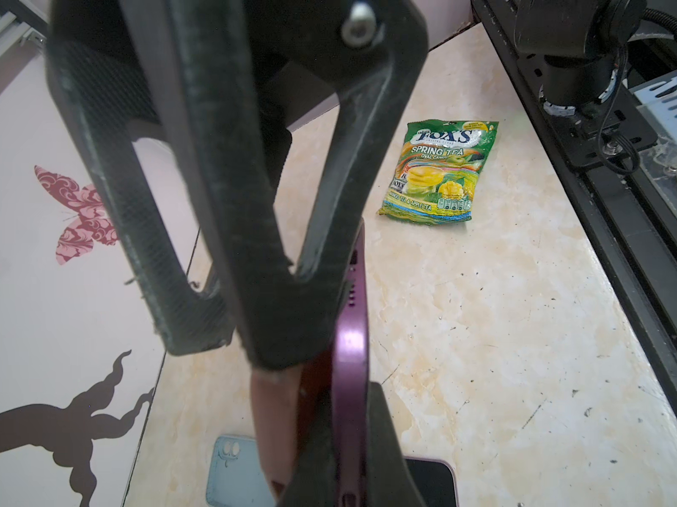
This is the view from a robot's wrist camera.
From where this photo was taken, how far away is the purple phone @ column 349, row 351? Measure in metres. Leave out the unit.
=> 0.067
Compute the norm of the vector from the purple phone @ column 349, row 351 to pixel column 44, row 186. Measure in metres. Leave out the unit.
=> 0.735
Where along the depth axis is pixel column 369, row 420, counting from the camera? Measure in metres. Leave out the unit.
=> 0.077
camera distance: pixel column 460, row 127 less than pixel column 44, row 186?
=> yes
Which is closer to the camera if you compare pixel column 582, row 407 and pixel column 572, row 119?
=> pixel column 582, row 407
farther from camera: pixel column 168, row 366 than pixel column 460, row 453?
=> yes
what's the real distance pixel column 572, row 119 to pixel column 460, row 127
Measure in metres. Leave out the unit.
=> 0.124
